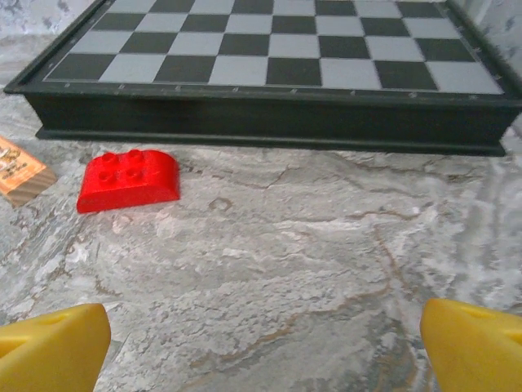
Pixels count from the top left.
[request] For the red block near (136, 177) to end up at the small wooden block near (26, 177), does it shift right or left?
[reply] left
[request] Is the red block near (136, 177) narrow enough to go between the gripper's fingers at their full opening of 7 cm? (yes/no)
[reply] yes
